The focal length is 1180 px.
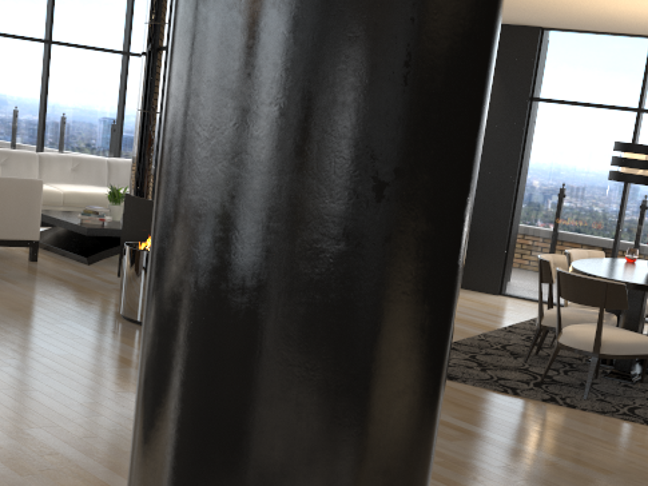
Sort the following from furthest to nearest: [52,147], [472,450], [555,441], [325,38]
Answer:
1. [52,147]
2. [555,441]
3. [472,450]
4. [325,38]

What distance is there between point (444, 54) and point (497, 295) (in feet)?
31.2

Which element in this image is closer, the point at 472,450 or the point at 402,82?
the point at 402,82

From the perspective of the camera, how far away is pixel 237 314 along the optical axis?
3125mm

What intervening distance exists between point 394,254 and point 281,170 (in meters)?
0.37

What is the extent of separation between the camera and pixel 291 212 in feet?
10.1

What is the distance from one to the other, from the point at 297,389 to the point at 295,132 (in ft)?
2.20

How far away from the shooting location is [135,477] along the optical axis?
3.35m

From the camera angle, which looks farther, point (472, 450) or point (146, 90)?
point (146, 90)

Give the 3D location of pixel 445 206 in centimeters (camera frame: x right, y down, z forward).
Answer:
(32, -9, 316)

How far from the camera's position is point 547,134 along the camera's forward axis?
40.2ft

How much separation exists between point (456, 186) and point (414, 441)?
27.8 inches

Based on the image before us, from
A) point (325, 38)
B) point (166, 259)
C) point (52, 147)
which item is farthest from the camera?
point (52, 147)

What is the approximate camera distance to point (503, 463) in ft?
19.4

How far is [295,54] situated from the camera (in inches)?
120

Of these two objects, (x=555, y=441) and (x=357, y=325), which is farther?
(x=555, y=441)

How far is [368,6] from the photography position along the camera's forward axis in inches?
119

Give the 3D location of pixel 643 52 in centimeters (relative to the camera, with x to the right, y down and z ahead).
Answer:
(309, -182, 1177)

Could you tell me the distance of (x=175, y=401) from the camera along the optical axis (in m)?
3.22

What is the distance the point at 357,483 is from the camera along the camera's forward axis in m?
3.17

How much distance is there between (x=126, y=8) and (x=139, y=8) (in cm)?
17

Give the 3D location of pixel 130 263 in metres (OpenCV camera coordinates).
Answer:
(-1.38, 0.15, 8.39)

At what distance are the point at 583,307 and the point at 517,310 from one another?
2.21 m
